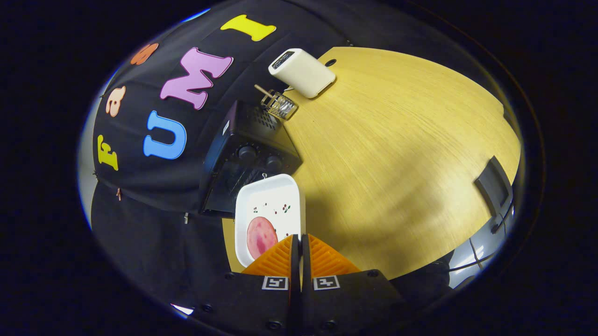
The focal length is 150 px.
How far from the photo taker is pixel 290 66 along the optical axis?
11.87 inches

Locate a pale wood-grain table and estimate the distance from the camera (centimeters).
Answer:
[396,163], 22.4 centimeters

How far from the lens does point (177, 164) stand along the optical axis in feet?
2.54

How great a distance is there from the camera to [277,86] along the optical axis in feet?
2.28

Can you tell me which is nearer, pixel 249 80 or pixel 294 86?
pixel 294 86

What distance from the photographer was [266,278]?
6.5 centimetres

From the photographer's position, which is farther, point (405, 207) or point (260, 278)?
point (405, 207)

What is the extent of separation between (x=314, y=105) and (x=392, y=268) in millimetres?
504

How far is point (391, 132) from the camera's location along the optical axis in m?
0.24

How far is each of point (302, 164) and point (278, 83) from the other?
24.60 inches

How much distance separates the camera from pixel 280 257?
10.1cm

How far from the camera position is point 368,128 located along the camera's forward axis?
0.28 meters

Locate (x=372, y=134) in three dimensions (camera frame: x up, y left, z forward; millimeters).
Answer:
(89, -136, 270)

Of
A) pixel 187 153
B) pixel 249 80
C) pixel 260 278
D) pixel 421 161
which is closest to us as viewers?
pixel 260 278

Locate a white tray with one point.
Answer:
[262, 199]

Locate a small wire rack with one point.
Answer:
(279,104)

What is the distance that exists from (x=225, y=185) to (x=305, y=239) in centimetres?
30.1

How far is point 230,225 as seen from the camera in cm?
66.4

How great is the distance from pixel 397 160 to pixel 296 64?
14.12 inches

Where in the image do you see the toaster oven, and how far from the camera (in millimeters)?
(243,158), 289 millimeters

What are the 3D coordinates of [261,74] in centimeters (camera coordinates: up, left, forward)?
(59.6, 21.5, 61.2)
